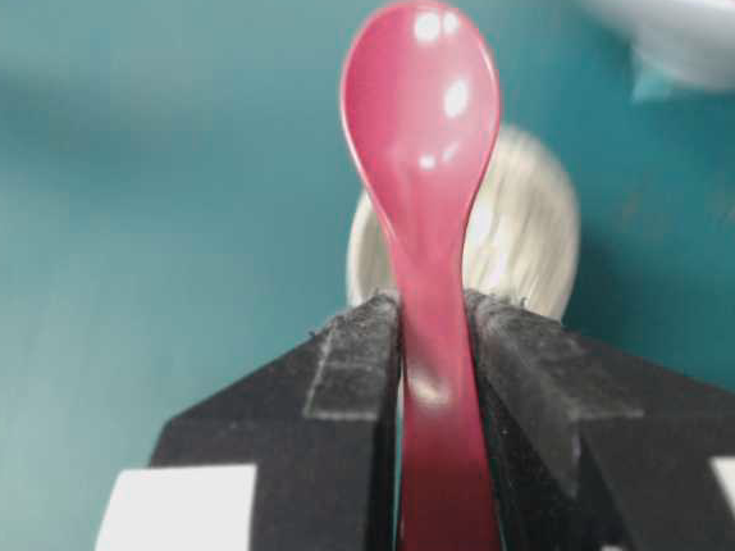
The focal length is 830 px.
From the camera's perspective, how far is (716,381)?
227 mm

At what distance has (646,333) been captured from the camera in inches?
9.34

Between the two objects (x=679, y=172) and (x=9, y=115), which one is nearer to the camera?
(x=679, y=172)

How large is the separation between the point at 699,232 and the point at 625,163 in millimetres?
33

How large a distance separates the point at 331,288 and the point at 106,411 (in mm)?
76

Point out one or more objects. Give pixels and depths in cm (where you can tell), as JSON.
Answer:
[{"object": "white bowl", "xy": [684, 50], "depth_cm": 23.8}, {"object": "pink spoon", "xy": [424, 159]}]

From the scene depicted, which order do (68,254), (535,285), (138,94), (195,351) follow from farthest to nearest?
(138,94), (68,254), (195,351), (535,285)

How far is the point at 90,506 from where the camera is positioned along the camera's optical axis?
0.232 m

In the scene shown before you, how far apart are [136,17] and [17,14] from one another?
5.3 centimetres

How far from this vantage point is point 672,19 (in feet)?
0.721

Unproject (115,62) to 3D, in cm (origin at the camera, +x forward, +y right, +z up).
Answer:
(32.4, -9.7, 8.3)

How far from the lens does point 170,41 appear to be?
326mm

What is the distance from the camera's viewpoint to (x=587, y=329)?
0.787 feet

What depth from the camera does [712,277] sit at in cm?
24.4

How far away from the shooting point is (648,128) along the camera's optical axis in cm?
27.4

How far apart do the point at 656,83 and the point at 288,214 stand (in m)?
0.132

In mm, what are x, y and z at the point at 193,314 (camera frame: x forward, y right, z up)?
(260, -54, -12)

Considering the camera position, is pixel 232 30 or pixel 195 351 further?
pixel 232 30
